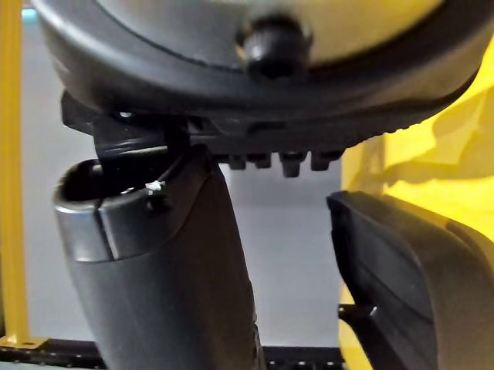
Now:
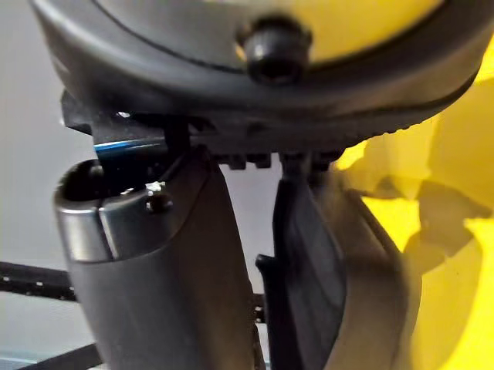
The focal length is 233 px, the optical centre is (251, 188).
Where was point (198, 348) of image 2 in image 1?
on the gripper
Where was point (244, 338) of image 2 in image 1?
on the gripper
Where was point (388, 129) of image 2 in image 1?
on the gripper
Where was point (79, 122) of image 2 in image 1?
on the gripper
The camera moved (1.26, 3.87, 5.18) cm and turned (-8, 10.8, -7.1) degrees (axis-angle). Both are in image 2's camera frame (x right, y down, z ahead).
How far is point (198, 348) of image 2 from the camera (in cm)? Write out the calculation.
Same point in image 1: it moves with the camera, so can't triangulate
Depth ≈ 6.0 cm
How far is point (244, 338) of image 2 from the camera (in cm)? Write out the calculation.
Same point in image 1: it moves with the camera, so can't triangulate
Depth ≈ 7.7 cm
